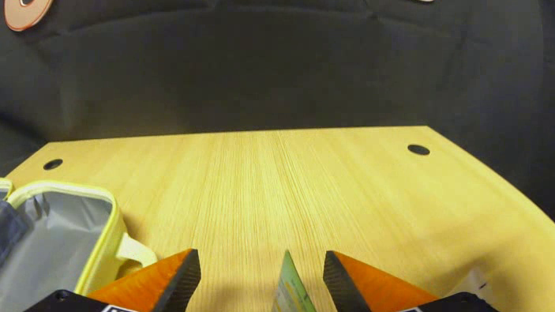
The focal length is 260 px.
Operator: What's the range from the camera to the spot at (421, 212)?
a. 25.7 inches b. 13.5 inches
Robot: b. 13.5 inches
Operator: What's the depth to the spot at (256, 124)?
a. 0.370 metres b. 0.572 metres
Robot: b. 0.572 metres
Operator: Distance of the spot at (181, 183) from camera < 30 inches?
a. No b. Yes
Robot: b. Yes
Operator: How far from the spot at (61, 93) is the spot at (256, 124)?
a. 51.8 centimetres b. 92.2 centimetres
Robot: a. 51.8 centimetres
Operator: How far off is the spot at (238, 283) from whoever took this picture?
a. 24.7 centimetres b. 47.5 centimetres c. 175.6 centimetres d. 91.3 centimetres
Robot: a. 24.7 centimetres
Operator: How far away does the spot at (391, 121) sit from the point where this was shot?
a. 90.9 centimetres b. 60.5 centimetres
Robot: b. 60.5 centimetres
